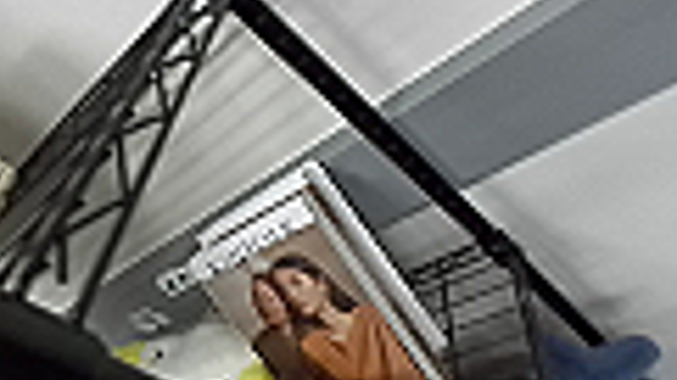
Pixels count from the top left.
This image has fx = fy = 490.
The z-distance from the camera to the surface at column 405, row 25 is 44.3 cm.
The image puts the surface at column 372, row 58 at a depth of 46.5 cm.
The range from the camera to the surface at column 332, row 86 is 42.2 cm.
The camera sees the surface at column 304, row 97 at a depth of 49.2 cm.
Along the camera's viewing axis, the surface at column 299, row 131 is 51.5 cm out.
The depth of the surface at column 25, row 142 is 56.2 cm.
From the look of it, the surface at column 327, row 125 is 50.7 cm from the camera.
